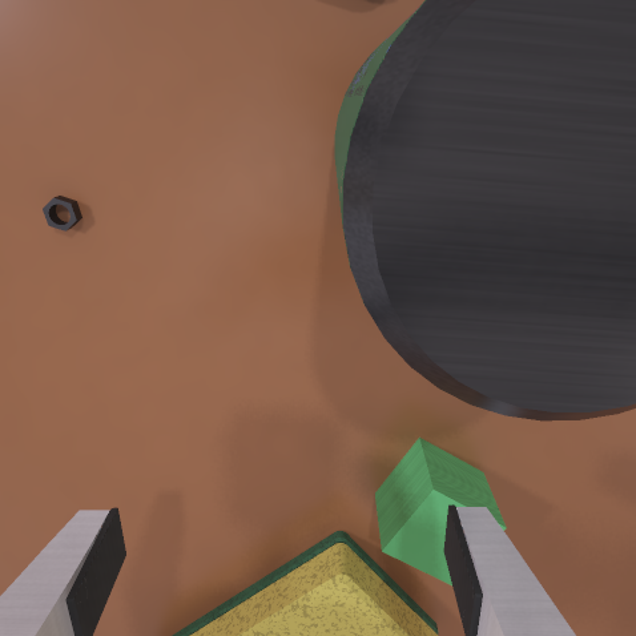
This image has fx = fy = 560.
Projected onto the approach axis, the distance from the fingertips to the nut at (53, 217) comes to 0.076 m.
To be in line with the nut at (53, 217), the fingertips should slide 0.079 m to the left.
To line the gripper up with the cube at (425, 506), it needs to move 0.044 m to the right.
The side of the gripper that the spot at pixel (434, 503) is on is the right.
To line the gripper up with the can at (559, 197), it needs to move 0.043 m to the right.
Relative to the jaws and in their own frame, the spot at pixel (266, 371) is 0.012 m to the left, 0.003 m up and 0.077 m forward.
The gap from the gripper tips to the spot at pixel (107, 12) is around 0.155 m.
